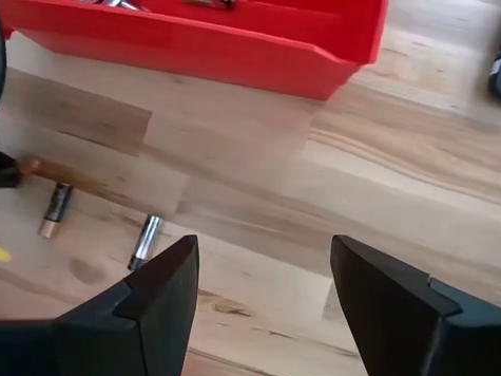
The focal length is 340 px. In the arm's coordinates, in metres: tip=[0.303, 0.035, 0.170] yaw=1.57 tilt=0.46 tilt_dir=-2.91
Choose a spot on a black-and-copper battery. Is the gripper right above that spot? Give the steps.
Black-and-copper battery: pixel (61, 194)
Where the gripper would land: (277, 232)
Gap right in the image ≈ -0.186 m
Gap up in the image ≈ 0.032 m
Image right, in the arm's axes = (cos(yaw), sin(yaw)) = (cos(1.57), sin(1.57)) = (0.001, 1.000)
Image up, in the arm's axes = (-sin(yaw), cos(yaw)) = (-1.000, 0.001)
Move = gap right × image right + gap up × image up = -0.186 × (0.001, 1.000) + 0.032 × (-1.000, 0.001) = (-0.032, -0.186) m
New position = tip + move = (0.303, 0.035) + (-0.032, -0.186) = (0.271, -0.151) m
Length of the move = √((-0.032)² + (-0.186)²) = 0.189 m
Lined up (within 0.02 m)? 0.189 ≥ 0.02, so no
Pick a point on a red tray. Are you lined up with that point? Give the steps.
Red tray: pixel (289, 47)
Where the gripper would land: (277, 232)
Gap right in the image ≈ 0.009 m
Gap up in the image ≈ 0.110 m
Image right, in the arm's axes = (cos(yaw), sin(yaw)) = (cos(1.57), sin(1.57)) = (0.001, 1.000)
Image up, in the arm's axes = (-sin(yaw), cos(yaw)) = (-1.000, 0.001)
Move = gap right × image right + gap up × image up = 0.009 × (0.001, 1.000) + 0.110 × (-1.000, 0.001) = (-0.110, 0.009) m
New position = tip + move = (0.303, 0.035) + (-0.110, 0.009) = (0.193, 0.044) m
Length of the move = √((-0.110)² + 0.009²) = 0.110 m
Lined up (within 0.02 m)? 0.110 ≥ 0.02, so no
